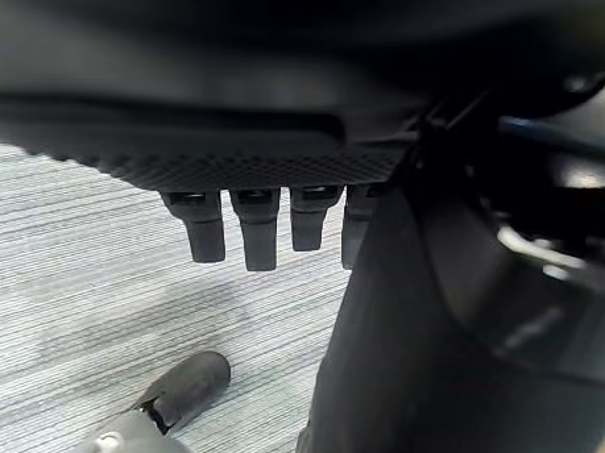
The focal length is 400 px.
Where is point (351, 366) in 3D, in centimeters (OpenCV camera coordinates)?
(0.8, 2.4, 6.8)

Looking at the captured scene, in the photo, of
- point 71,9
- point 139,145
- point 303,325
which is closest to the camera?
point 71,9

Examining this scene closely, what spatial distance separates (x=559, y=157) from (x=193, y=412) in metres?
0.51

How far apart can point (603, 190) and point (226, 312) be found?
520 millimetres

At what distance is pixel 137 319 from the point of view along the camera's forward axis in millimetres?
506

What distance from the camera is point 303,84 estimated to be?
0.05 metres

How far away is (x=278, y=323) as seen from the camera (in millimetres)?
567

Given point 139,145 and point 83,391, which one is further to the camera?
point 83,391

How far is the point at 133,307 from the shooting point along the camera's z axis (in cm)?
50.8

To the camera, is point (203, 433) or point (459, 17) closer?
point (459, 17)

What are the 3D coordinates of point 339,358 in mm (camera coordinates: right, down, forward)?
(7, 24, 73)

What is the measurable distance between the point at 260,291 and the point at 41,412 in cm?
29.4

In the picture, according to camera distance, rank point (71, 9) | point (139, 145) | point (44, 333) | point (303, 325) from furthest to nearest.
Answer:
point (303, 325) > point (44, 333) > point (139, 145) > point (71, 9)

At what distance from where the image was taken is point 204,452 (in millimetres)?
499

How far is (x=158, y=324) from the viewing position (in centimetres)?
51.3

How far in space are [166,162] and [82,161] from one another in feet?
0.05

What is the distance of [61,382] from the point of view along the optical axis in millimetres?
466

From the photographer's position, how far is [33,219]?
0.49 m

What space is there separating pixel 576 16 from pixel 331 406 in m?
0.07

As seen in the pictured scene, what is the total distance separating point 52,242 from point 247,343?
0.922ft

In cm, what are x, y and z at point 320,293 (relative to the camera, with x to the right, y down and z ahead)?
(2.7, 10.0, 59.8)

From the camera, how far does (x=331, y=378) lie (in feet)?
0.24
